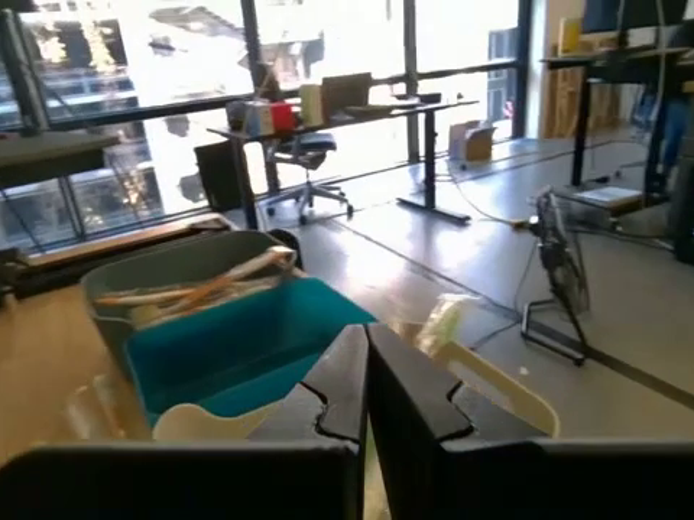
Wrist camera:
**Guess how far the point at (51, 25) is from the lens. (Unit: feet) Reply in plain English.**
The estimated depth of the point at (51, 25) from the camera is 9.5 feet.

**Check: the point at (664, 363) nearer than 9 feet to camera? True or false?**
true

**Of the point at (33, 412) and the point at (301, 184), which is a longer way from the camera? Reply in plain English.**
Measured from the camera, the farther of the point at (33, 412) and the point at (301, 184) is the point at (301, 184).

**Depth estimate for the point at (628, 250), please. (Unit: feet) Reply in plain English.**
In this image, the depth of the point at (628, 250) is roughly 8.5 feet.

